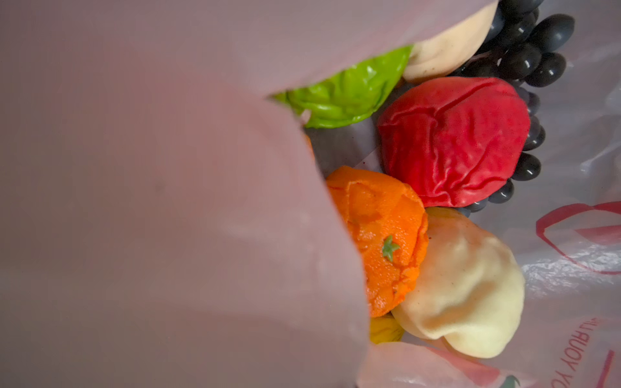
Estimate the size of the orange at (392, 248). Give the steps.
Real span ≈ 6.2 cm
Edge pixels: (367, 170), (407, 292)
Span in pixels = sqrt((407 - 367)^2 + (292 - 170)^2) = 128 px
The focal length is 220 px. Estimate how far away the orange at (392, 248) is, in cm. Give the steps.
Depth = focal length * real span / span in pixels = 220 * 6.2 / 128 = 10.7 cm
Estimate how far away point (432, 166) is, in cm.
11.7
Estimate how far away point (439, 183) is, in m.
0.12
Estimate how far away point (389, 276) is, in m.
0.11
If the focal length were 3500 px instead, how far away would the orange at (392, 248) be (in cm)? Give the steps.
Depth = focal length * real span / span in pixels = 3500 * 6.2 / 128 = 169.5 cm
